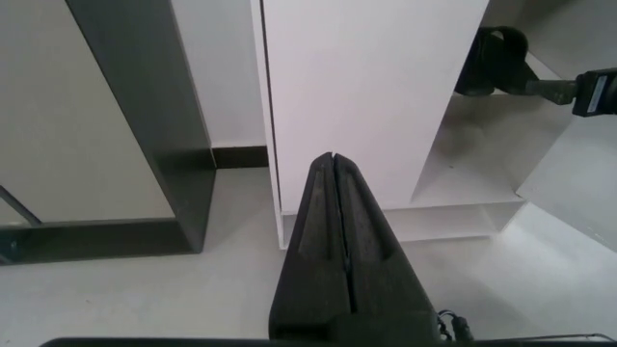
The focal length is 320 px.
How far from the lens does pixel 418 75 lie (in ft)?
1.305

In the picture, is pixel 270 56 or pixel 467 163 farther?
pixel 467 163

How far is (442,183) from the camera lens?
0.627 meters

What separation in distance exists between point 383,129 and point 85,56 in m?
0.382

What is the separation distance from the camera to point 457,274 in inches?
25.62

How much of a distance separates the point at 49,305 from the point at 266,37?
0.643 meters

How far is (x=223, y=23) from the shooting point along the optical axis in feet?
1.926

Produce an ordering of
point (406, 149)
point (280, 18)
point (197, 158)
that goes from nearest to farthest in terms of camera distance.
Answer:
point (280, 18) < point (406, 149) < point (197, 158)

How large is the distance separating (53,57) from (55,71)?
0.018m

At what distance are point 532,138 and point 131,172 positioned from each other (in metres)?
0.683

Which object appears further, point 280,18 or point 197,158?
point 197,158

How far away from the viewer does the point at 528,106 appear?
0.570 metres

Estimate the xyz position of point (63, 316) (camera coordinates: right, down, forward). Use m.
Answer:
(-0.454, 0.257, 0.578)

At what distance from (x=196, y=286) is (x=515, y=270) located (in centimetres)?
65.7

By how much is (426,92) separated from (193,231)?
49.0 centimetres

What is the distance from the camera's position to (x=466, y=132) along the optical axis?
718 millimetres

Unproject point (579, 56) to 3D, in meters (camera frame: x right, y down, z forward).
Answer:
(0.413, -0.186, 0.473)

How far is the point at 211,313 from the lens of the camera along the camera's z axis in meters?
0.580

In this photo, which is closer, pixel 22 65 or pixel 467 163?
pixel 22 65

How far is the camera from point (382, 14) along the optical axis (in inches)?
13.39

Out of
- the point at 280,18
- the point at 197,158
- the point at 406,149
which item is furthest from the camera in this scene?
the point at 197,158

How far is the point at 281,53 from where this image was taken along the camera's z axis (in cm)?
36.6

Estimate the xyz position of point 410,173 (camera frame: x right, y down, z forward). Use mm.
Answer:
(173, -7, 532)
